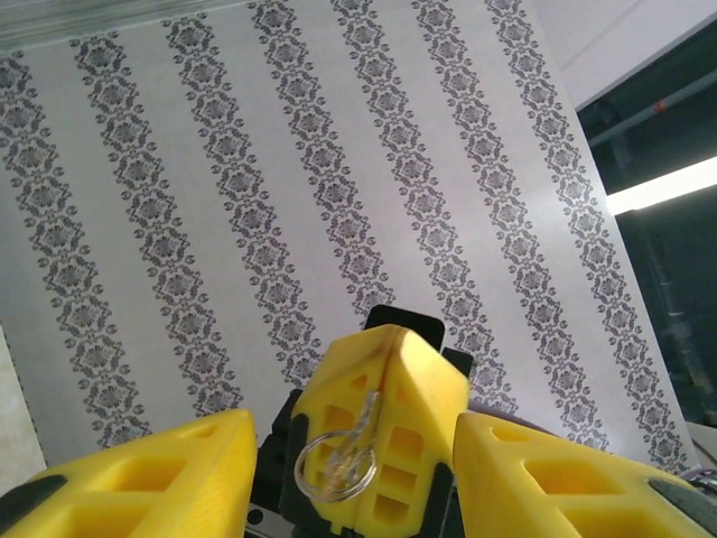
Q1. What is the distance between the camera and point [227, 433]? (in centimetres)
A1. 8.1 cm.

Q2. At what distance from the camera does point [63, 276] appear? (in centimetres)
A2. 61.2 cm.

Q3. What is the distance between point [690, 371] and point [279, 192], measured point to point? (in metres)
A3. 2.405 m.

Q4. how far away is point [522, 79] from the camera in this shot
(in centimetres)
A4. 76.8 cm.

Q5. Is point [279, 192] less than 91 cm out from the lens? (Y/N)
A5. Y.

